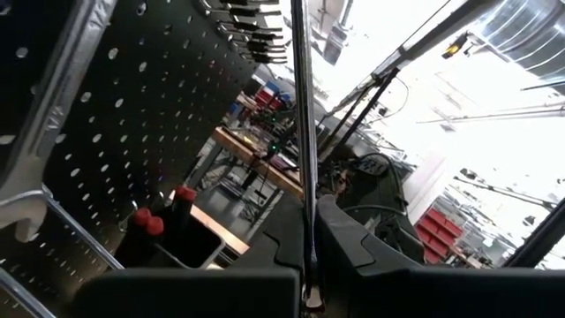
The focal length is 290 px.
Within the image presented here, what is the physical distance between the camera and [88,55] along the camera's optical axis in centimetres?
8.0

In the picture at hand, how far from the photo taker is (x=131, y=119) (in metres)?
0.190

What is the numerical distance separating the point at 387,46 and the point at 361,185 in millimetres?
3713

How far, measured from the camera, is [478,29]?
92.34 inches

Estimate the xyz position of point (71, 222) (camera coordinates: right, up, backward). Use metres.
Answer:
(-0.104, -0.030, -0.139)

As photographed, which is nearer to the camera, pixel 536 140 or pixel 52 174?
pixel 52 174

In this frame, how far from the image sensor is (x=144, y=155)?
0.239 m

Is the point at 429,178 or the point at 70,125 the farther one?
the point at 429,178

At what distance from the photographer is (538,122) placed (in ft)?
10.273

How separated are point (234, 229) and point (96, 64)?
8.708ft

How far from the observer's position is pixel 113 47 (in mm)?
136

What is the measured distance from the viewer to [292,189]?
6.459ft

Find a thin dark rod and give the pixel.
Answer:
(298,97)

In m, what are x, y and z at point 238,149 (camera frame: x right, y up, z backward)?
(-0.305, 0.078, -1.918)

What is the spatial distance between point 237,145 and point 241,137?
0.602ft

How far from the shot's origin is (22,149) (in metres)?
0.077

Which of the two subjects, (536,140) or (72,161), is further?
(536,140)

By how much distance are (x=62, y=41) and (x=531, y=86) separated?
3653 millimetres
